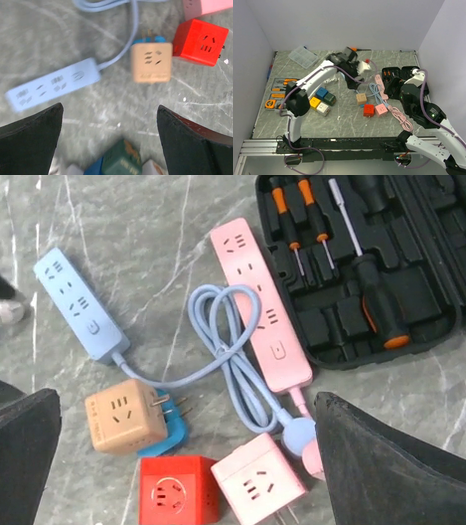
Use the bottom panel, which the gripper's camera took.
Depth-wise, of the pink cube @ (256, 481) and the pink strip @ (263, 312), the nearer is the pink cube.
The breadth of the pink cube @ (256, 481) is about 6.0 cm.
